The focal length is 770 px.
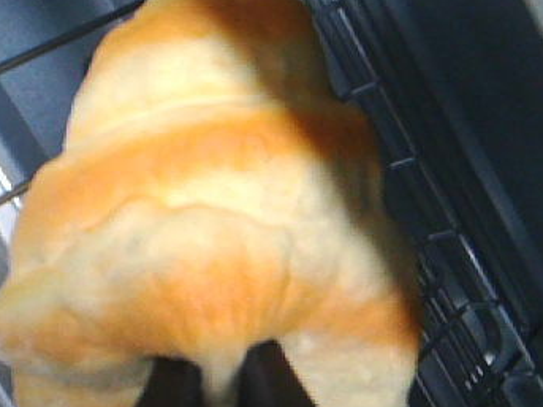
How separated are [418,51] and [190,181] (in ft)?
0.654

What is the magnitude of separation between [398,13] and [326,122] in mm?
177

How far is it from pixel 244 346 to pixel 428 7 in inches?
8.23

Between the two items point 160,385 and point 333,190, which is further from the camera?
point 333,190

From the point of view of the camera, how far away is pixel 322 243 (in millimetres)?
121

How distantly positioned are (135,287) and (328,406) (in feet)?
0.129

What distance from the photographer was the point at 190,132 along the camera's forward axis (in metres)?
0.120

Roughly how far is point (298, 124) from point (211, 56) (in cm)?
1.9

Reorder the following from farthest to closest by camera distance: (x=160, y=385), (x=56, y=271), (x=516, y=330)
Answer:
(x=516, y=330) > (x=56, y=271) > (x=160, y=385)

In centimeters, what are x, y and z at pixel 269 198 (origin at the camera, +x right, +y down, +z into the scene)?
(0.0, -0.1, 11.8)

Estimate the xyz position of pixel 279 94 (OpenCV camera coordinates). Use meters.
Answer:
(0.001, -0.018, 0.130)

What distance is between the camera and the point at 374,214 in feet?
0.426

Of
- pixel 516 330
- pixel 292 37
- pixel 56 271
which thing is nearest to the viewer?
pixel 56 271

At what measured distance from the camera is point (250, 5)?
14.1 cm

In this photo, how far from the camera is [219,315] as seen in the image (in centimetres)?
11.0

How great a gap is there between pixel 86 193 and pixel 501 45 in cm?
20.0

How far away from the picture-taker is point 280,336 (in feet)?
0.388

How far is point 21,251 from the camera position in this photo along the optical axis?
0.414ft

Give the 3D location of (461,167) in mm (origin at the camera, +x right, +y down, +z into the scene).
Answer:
(73, -14, 305)

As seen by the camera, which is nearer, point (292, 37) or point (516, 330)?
point (292, 37)

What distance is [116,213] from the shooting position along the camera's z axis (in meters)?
0.117

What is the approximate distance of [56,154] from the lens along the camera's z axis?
199 mm
